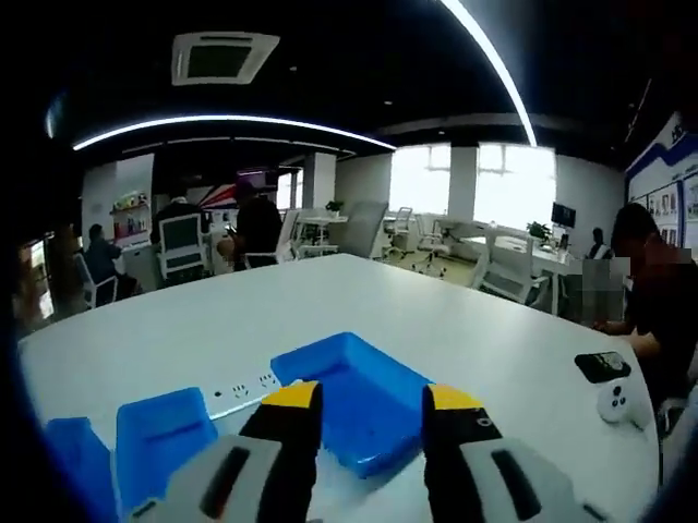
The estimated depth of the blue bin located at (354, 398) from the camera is 0.264 metres.
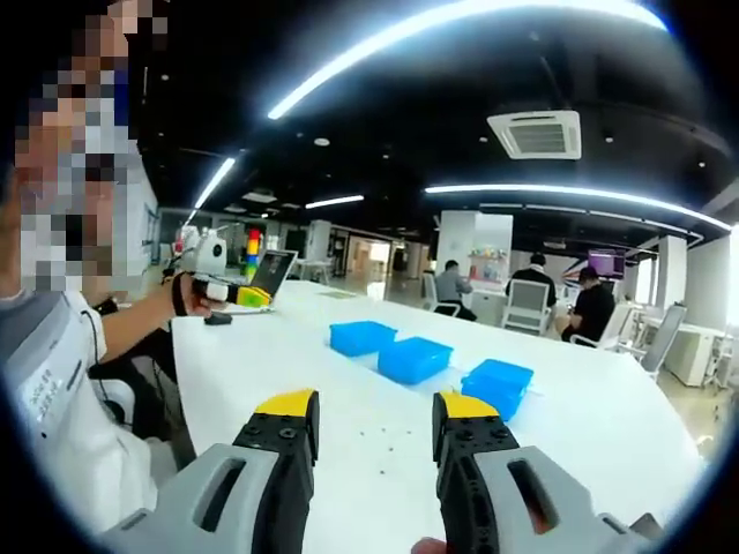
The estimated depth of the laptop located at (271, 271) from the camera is 1.014 metres.
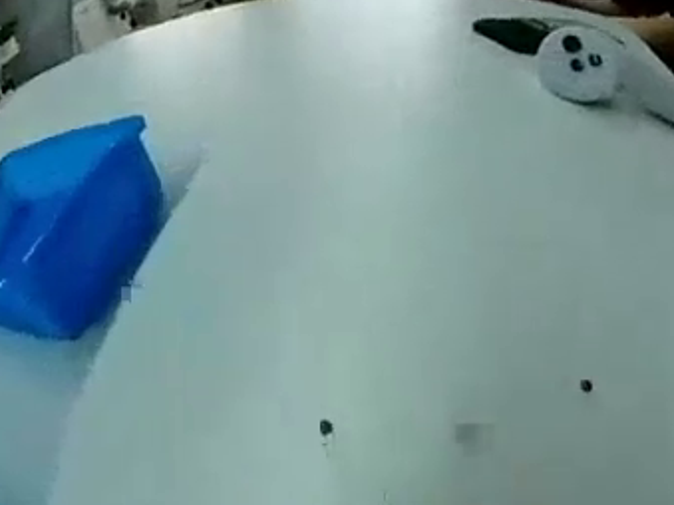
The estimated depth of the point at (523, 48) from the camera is 0.333 metres.
